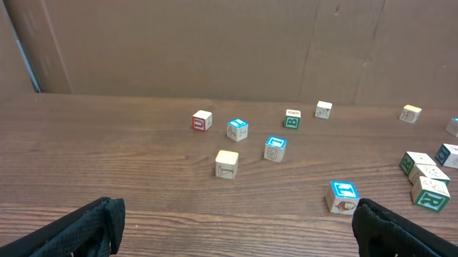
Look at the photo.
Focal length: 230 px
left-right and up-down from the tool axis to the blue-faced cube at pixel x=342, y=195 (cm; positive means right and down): 14, 13
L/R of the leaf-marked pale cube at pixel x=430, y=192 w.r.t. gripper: right
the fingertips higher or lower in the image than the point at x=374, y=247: higher
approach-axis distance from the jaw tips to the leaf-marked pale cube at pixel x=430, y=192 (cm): 17
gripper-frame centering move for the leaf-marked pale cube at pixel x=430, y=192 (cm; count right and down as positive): 27, 14
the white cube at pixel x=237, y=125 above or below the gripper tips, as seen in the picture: above
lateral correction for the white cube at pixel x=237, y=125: right
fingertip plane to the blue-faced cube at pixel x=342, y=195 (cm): 15
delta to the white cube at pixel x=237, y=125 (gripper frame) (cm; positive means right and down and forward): 2, 11, 33
